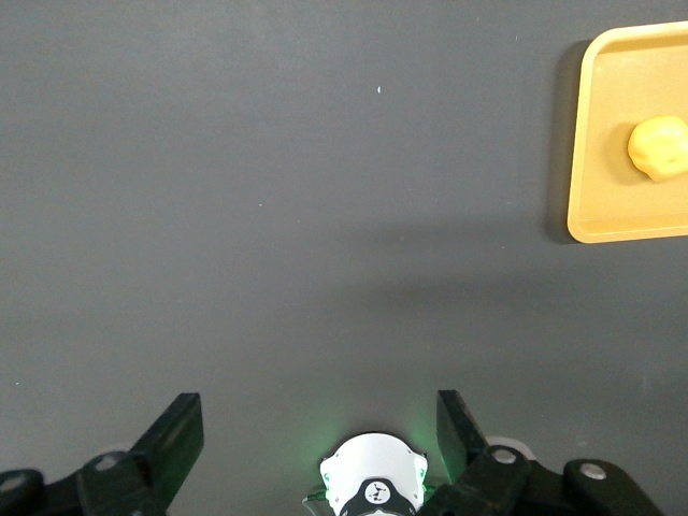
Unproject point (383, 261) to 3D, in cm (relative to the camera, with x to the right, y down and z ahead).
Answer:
(5.2, -0.1, 60.3)

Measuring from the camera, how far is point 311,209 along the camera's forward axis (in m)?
0.58

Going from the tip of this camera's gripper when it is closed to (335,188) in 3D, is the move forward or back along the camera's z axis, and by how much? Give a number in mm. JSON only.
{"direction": "forward", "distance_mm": 403}

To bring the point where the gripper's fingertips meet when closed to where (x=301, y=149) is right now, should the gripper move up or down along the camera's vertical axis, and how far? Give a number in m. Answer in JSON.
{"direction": "up", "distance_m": 0.211}

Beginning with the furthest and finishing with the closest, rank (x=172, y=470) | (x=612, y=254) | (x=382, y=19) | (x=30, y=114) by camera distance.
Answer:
(x=612, y=254), (x=30, y=114), (x=382, y=19), (x=172, y=470)

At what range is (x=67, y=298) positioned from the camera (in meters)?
0.62

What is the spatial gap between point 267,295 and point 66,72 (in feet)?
1.26

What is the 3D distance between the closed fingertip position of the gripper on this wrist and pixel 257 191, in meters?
0.45

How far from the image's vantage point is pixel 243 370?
26.09 inches

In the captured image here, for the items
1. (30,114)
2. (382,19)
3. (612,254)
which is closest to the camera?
(382,19)

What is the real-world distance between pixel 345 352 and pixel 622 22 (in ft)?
1.86

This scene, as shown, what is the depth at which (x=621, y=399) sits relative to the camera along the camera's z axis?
684mm

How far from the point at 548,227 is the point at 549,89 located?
0.18 metres

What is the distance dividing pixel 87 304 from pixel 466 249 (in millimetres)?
568

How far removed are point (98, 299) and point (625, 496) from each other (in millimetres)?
685

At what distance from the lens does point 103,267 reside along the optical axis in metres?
0.60

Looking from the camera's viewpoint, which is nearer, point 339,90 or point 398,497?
point 339,90

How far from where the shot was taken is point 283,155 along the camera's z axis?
0.55 metres

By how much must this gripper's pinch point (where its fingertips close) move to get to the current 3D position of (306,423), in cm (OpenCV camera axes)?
(-5.8, 20.7, 53.3)

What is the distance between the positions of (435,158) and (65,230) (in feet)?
1.73

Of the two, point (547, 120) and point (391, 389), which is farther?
point (391, 389)

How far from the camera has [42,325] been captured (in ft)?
2.08

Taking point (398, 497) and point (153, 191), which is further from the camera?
point (398, 497)

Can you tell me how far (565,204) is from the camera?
0.57 m

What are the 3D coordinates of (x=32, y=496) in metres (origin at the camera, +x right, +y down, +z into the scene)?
(-0.073, 0.054, 0.096)

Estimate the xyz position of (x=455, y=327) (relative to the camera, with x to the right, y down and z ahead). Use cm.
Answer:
(16.5, 9.9, 63.8)

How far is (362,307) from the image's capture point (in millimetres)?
627
